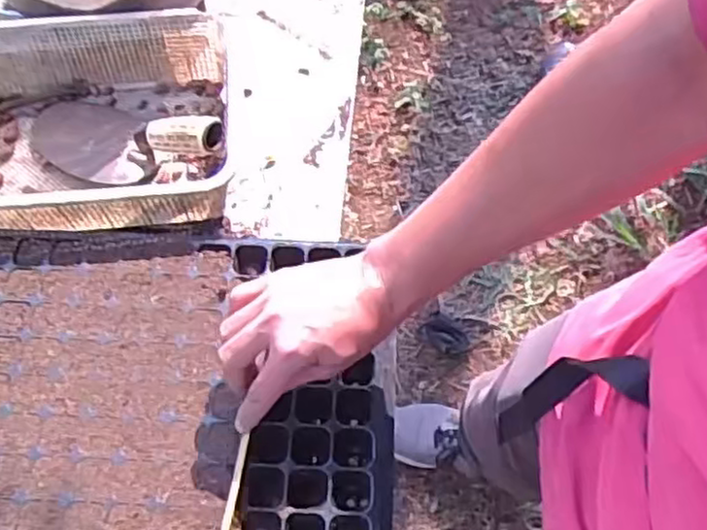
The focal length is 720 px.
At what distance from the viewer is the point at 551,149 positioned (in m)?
0.405

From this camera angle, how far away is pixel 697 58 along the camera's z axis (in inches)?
13.47

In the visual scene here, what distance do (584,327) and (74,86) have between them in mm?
539

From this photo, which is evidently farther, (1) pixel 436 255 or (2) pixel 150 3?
(2) pixel 150 3

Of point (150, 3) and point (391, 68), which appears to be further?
point (391, 68)

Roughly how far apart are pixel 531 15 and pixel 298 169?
3.930ft

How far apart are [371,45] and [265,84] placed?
0.915 meters

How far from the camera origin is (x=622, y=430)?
0.398 meters

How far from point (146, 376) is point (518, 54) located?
4.370 ft

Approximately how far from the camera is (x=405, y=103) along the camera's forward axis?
1.558 metres

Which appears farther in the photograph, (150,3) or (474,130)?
(474,130)

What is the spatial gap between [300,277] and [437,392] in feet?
2.769

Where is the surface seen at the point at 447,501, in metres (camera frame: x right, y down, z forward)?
(0.160, 0.405, 1.235)

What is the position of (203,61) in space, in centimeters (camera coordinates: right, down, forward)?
(-15.1, -20.4, 72.5)

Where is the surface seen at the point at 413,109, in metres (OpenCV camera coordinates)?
(0.129, -0.337, 1.559)

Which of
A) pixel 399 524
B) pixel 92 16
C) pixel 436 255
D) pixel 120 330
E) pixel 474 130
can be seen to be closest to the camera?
pixel 436 255

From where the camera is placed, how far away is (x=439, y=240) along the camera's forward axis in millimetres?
458

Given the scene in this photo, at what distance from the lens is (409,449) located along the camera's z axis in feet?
4.123

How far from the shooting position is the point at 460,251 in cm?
45.7

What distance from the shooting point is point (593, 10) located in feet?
5.648

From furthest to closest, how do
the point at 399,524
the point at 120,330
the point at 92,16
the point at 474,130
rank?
1. the point at 474,130
2. the point at 399,524
3. the point at 92,16
4. the point at 120,330

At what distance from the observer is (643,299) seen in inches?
18.86

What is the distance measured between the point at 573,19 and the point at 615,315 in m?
1.393
